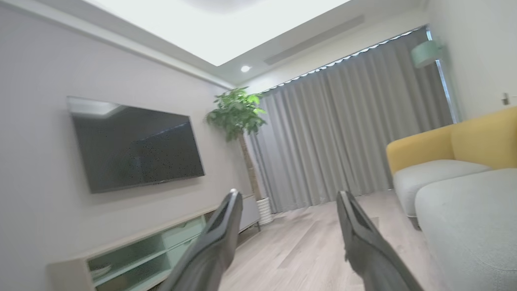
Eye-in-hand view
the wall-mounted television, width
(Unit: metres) My estimate is 0.73m.
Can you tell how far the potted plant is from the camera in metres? It's 3.18m away.
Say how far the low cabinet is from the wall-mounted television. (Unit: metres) Roughly 1.04m.
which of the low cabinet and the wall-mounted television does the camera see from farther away Probably the wall-mounted television.
